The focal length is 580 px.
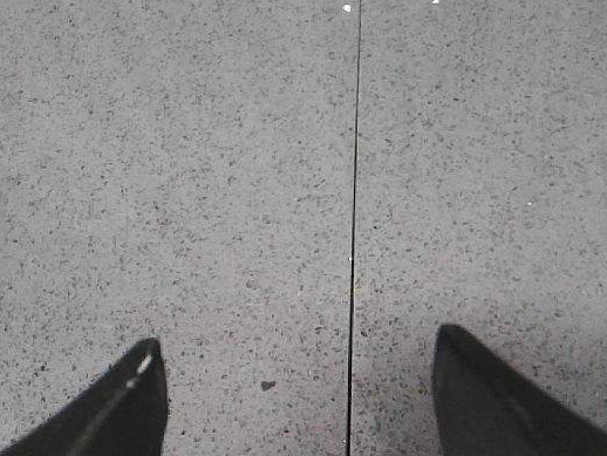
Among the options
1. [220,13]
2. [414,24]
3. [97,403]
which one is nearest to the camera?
[97,403]

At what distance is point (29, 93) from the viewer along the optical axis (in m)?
0.394

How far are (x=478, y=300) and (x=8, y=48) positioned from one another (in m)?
0.364

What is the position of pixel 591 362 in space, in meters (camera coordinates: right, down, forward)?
(0.136, 0.064, 0.279)

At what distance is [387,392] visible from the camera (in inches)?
11.19

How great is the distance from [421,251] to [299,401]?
3.98 inches

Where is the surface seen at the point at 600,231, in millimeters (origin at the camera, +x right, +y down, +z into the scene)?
(154, 2, 305)

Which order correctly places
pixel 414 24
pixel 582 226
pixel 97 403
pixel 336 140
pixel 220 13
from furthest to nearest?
1. pixel 220 13
2. pixel 414 24
3. pixel 336 140
4. pixel 582 226
5. pixel 97 403

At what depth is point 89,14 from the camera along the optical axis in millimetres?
420

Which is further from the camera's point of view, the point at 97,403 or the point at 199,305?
the point at 199,305

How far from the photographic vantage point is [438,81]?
1.172 ft

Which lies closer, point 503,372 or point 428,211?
point 503,372

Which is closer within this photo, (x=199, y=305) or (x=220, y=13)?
(x=199, y=305)

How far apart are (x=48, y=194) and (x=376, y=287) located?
0.210 m

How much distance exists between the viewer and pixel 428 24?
377mm

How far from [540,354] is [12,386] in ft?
0.889

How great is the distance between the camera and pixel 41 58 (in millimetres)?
407

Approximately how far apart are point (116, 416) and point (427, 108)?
11.82 inches

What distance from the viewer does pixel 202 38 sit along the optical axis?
0.397 meters

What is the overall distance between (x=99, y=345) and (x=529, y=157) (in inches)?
10.18

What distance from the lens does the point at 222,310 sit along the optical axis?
0.311 metres

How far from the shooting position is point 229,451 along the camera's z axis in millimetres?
281

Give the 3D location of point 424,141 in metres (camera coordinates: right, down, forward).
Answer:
(0.071, -0.051, 0.340)
